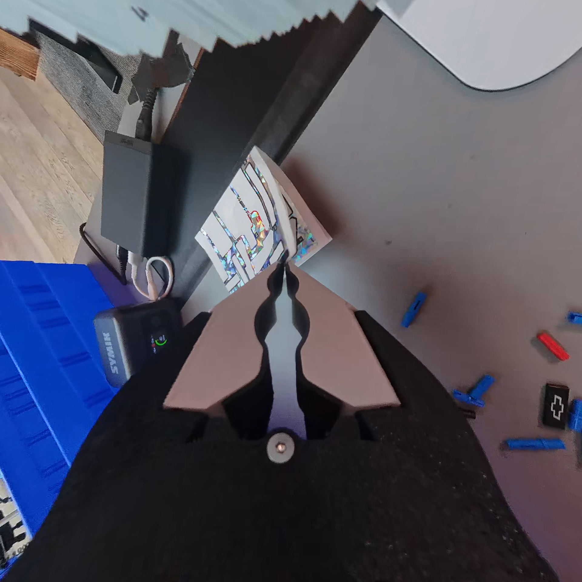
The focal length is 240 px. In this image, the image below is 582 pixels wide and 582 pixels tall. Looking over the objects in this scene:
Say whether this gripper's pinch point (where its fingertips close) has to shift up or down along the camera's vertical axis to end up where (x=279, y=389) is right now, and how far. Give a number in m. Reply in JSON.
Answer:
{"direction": "down", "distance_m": 0.103}

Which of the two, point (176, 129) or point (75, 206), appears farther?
point (75, 206)

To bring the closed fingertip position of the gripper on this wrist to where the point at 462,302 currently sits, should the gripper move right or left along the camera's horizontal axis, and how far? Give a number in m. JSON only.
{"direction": "right", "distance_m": 0.102}

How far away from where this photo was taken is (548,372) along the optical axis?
13.3cm

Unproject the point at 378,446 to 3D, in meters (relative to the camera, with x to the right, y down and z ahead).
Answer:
(0.019, 0.033, 0.052)

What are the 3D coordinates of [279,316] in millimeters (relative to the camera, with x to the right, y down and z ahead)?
(-10, 22, 205)

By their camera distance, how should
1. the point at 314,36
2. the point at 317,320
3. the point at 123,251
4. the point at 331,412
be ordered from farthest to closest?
the point at 123,251
the point at 314,36
the point at 317,320
the point at 331,412

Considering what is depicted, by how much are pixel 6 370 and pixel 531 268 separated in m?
0.590

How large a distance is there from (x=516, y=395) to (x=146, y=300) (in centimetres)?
33.0

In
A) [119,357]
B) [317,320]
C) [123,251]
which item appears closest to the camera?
[317,320]

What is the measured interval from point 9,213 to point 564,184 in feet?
10.452

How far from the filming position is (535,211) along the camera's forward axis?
12.5 centimetres

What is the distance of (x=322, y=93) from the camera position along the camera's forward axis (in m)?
0.161

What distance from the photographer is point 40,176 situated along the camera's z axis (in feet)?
5.576

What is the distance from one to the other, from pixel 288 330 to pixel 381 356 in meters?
0.130

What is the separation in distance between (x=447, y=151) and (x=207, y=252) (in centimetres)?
18.2

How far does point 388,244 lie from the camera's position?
0.159 m

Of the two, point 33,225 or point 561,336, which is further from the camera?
point 33,225

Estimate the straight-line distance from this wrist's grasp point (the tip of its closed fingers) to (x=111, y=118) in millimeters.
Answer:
1703

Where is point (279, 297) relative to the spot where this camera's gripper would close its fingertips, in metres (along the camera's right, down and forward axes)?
(-0.009, 0.020, 0.049)

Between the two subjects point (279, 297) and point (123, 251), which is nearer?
point (279, 297)

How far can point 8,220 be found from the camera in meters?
2.063

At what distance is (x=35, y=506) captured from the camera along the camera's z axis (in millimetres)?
286

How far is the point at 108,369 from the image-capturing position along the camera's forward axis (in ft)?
0.737

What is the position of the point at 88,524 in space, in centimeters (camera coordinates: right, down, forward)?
(-3.5, 4.0, 4.2)

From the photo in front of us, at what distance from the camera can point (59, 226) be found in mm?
1682

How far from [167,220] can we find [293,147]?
0.470 ft
